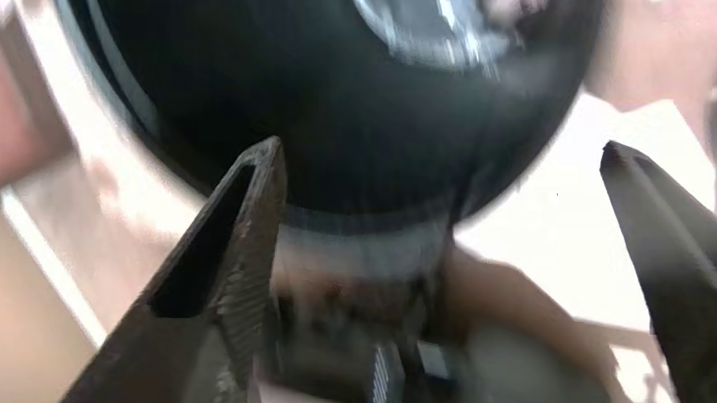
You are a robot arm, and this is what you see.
### Find how much deeper point (114, 149) is than point (531, 280) in this image.
6.2 inches.

